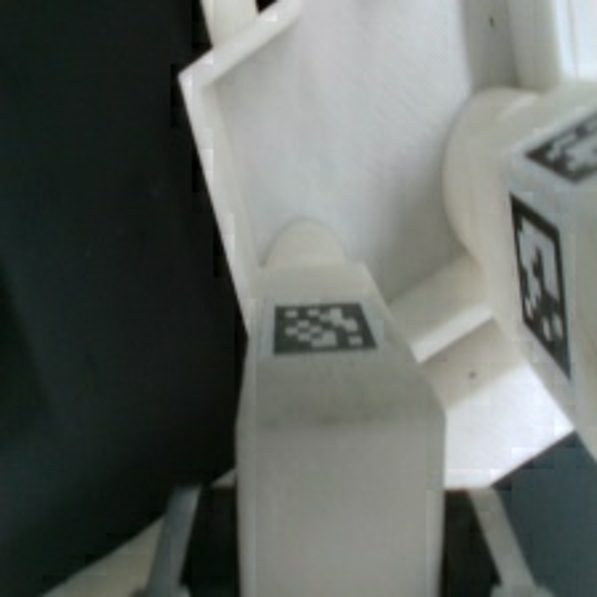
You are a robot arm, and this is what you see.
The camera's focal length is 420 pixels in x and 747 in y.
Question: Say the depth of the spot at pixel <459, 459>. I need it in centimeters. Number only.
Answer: 13.6

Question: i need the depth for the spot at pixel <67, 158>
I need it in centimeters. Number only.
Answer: 14.5

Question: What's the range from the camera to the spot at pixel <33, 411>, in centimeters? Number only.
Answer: 16.2

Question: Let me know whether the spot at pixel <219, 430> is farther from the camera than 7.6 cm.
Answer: yes

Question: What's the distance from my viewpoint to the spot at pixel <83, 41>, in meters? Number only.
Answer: 0.138

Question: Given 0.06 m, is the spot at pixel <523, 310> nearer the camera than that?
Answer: no

